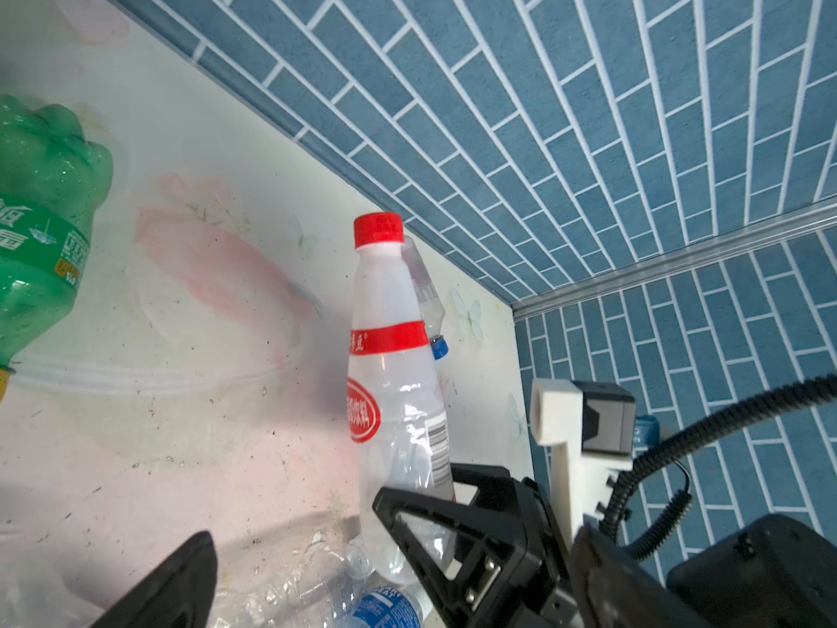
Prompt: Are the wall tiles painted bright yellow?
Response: No, they're blue.

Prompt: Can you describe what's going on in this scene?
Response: A black robotic gripper is at a translucent white bottle with a red cap and red label, on a pale, stained surface. Other plastic bottles lie around it, including a green one at the left edge. Behind them are walls with a blue brick-tile pattern and white lines, and a second piece of black and white equipment with a coiled cable is at the right.

Prompt: Align with the green bottle @ (6, 245): left or right?
Response: Left

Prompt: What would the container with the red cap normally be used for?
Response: It is a bottle normally used for holding a drink.

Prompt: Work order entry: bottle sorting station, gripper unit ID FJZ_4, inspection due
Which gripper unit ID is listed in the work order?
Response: The gripper unit ID listed is FJZ_4.

